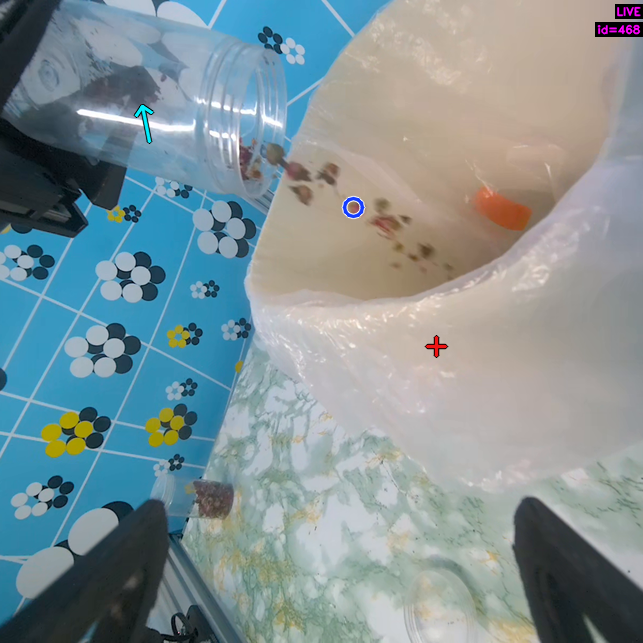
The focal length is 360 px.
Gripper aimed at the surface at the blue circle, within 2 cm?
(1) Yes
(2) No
2
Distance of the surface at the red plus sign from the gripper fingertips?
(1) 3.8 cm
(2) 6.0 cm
2
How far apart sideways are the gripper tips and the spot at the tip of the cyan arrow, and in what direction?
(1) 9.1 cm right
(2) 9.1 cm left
2
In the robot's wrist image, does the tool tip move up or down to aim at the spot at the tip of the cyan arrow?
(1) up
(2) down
1
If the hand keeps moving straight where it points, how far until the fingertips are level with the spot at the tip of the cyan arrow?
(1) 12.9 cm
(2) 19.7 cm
1
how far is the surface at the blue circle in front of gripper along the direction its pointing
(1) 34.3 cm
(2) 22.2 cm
2
